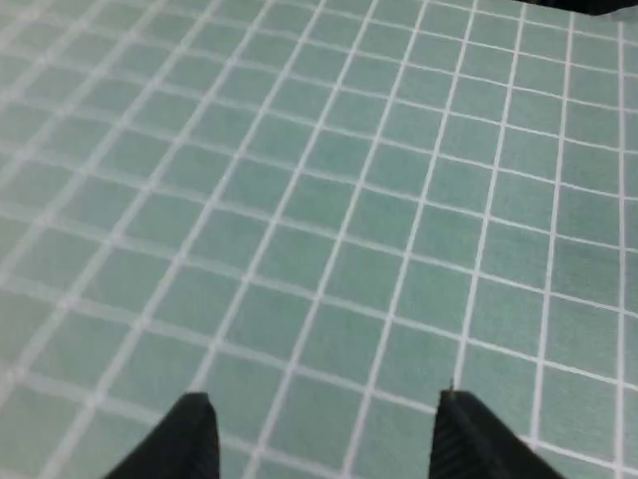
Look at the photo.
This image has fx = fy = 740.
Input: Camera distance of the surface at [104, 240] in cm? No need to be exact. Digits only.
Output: 42
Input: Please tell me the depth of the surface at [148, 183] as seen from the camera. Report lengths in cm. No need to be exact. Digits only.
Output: 46
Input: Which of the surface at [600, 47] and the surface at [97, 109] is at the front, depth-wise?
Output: surface at [97, 109]
